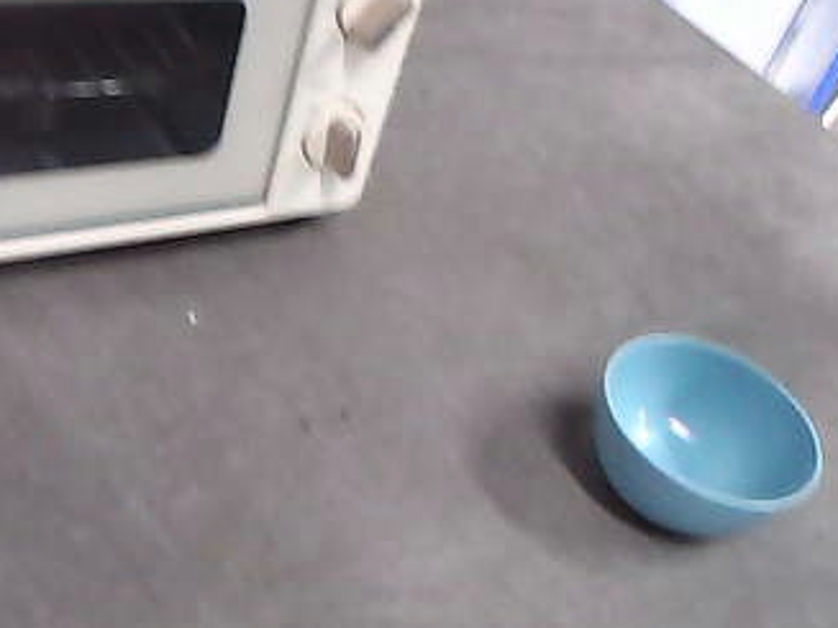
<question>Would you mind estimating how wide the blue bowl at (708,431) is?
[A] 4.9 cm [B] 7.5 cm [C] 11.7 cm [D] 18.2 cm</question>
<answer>C</answer>
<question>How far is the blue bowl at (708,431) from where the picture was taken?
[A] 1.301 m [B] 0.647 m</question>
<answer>B</answer>
